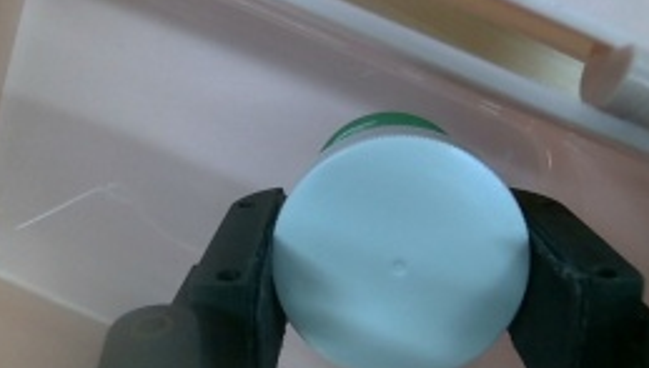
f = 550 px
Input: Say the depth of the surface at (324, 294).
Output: about 8.5 centimeters
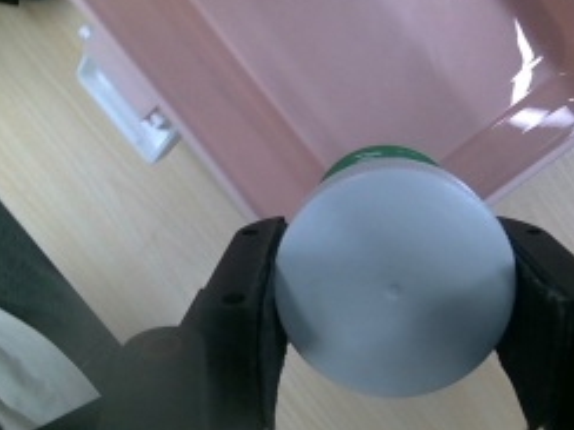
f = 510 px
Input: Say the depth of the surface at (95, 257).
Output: about 34.0 centimeters
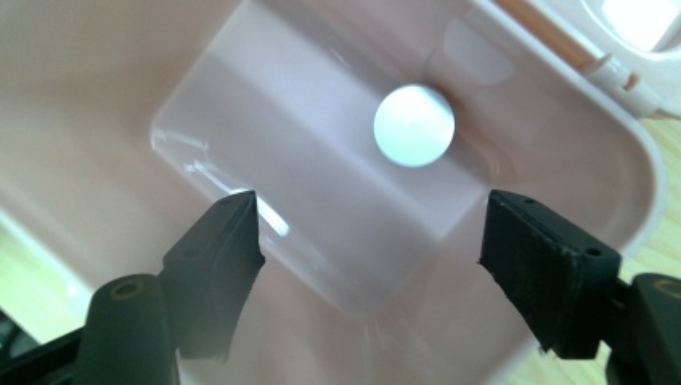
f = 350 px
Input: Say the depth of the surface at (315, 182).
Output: about 23.7 centimeters
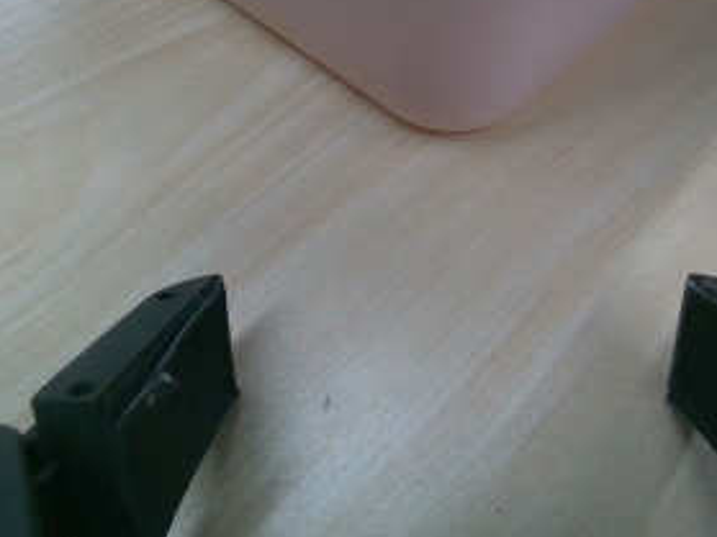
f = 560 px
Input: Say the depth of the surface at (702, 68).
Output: about 16.5 centimeters
